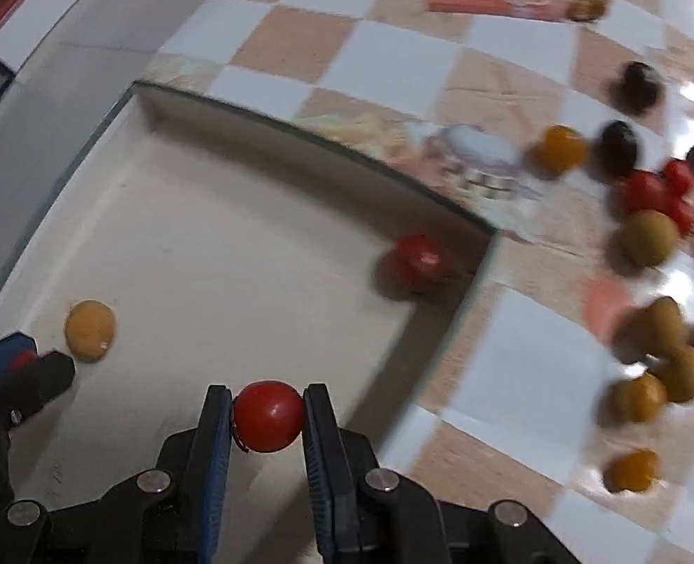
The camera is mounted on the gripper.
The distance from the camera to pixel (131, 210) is 219 millimetres.
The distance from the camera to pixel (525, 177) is 195 millimetres.
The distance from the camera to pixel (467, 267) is 179 millimetres.
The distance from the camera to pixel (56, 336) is 202 millimetres.
